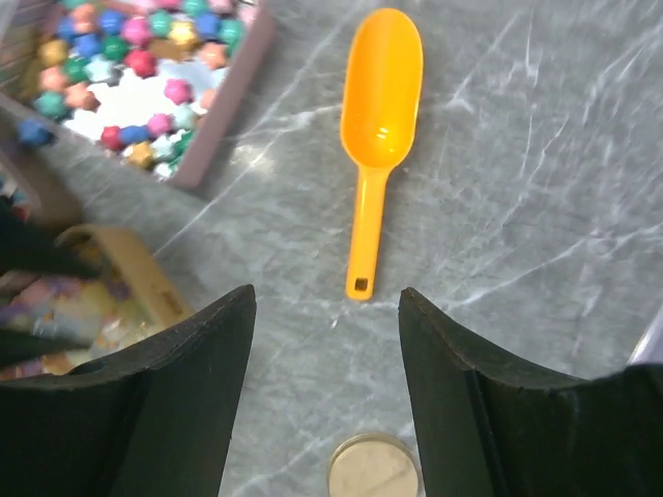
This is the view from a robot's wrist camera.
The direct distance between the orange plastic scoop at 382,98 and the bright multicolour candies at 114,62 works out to 233 mm.
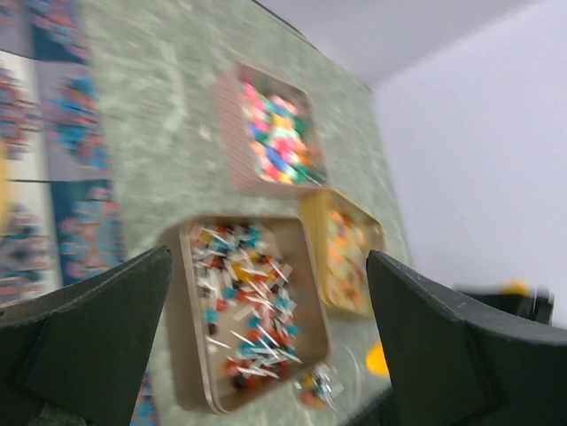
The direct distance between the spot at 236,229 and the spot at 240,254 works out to 31 mm.
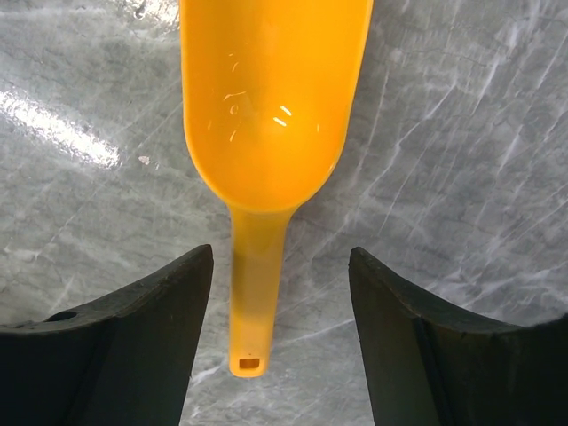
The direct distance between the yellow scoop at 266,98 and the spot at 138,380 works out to 99 mm.
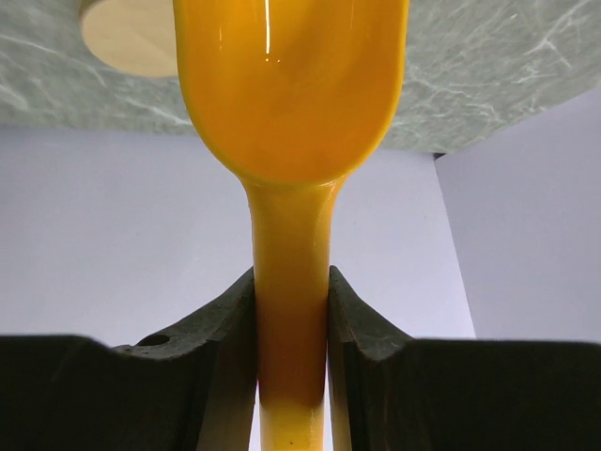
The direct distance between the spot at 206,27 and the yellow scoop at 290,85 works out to 22 mm.
